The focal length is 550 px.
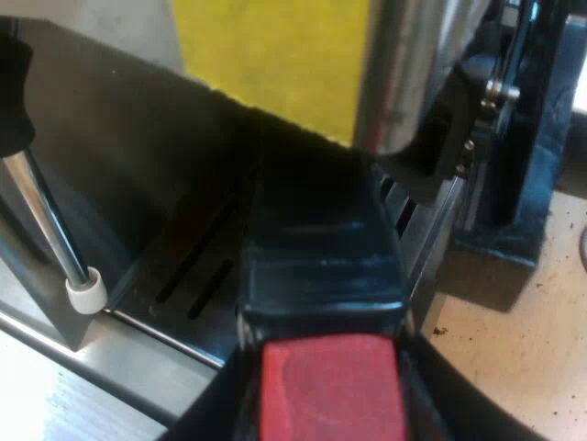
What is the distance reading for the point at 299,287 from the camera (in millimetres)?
84

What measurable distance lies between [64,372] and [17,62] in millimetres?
137

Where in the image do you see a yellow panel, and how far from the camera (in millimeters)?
[274,55], 68 millimeters

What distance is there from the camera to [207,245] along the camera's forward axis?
0.262m

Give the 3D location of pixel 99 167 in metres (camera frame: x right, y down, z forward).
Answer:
(-0.073, -0.024, 0.202)

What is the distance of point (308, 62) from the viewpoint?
2.61 inches

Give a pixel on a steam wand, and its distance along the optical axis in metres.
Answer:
(49, 230), 0.176 metres

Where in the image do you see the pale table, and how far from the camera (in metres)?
(522, 367), 0.296 metres

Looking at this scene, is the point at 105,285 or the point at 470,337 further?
the point at 470,337

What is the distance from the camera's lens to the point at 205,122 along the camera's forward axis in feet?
0.868

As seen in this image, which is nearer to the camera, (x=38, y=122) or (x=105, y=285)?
(x=38, y=122)

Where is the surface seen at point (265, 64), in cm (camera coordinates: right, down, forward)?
(-0.4, -2.1, 7.0)

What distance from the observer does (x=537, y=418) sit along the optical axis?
281 mm

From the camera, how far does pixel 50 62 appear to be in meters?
0.157

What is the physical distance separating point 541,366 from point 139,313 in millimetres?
208

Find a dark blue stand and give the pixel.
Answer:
[522,165]

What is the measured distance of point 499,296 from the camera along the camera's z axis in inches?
5.29

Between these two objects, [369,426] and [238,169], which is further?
[238,169]

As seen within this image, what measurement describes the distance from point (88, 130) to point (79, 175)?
1.6cm

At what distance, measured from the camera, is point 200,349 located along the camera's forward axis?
23.3 centimetres

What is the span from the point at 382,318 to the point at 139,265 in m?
0.191
